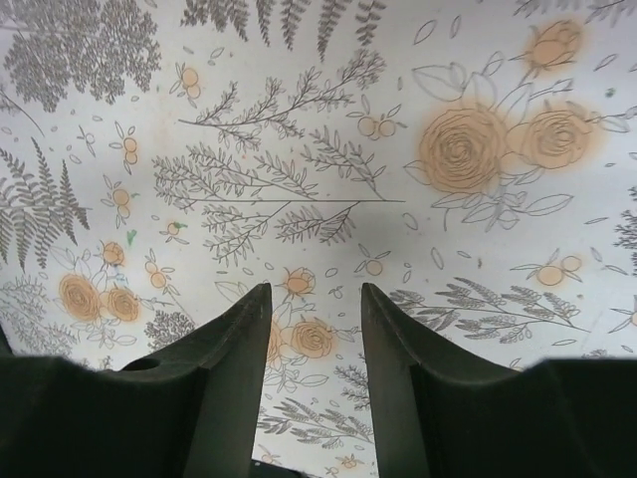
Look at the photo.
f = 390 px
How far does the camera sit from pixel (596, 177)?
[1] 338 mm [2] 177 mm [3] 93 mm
[2] 177 mm

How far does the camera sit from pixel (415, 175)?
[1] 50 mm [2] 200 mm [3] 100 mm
[2] 200 mm

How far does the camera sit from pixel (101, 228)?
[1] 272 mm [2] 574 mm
[1] 272 mm

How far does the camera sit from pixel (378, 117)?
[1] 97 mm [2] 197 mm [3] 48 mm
[2] 197 mm

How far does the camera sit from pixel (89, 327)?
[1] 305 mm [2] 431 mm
[1] 305 mm

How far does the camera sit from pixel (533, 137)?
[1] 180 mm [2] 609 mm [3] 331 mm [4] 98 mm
[1] 180 mm

